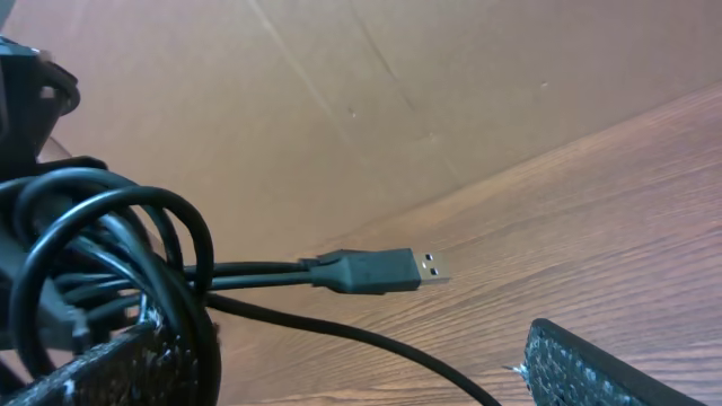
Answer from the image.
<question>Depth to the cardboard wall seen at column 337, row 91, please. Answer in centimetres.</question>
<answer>Depth: 64.4 centimetres.</answer>
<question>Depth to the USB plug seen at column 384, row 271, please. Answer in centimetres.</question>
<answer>Depth: 11.9 centimetres.</answer>
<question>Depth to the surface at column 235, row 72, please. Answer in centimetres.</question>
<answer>Depth: 67.1 centimetres.</answer>
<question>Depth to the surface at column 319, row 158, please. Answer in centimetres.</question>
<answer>Depth: 73.0 centimetres.</answer>
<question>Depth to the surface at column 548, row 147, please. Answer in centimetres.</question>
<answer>Depth: 60.3 centimetres.</answer>
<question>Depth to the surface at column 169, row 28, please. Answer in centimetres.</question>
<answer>Depth: 65.6 centimetres.</answer>
